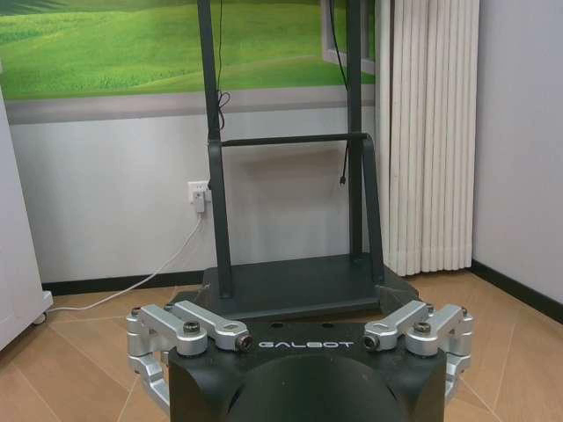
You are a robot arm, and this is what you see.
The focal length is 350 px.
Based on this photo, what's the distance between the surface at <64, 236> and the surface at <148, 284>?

0.376 m

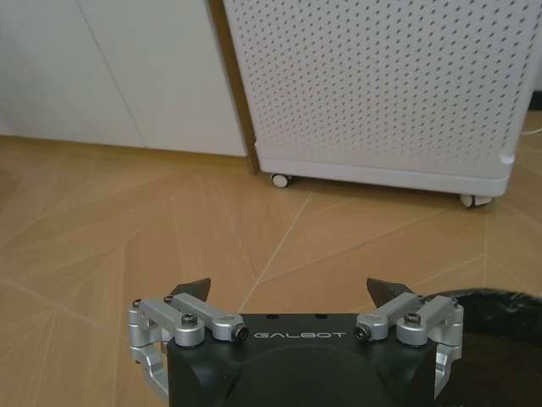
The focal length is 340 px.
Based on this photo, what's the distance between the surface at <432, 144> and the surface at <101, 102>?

0.966 m

